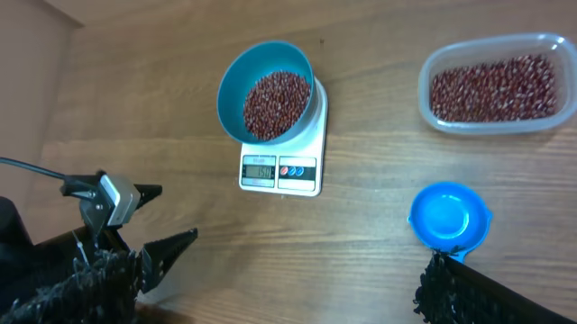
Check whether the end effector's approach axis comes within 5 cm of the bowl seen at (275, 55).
yes

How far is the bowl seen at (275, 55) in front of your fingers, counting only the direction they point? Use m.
0.433 m

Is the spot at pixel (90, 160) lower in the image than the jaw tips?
no

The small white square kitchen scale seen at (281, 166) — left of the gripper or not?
yes

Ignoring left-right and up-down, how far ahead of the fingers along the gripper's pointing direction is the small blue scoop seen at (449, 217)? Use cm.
25.5 cm

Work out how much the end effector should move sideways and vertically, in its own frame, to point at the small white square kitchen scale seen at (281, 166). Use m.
left: 0.010 m, down: 0.145 m

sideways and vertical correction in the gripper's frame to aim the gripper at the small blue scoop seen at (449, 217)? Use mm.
right: 219 mm, down: 162 mm

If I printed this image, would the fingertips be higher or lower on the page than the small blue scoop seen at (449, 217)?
lower

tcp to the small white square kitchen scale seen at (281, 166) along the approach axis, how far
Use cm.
37.7 cm

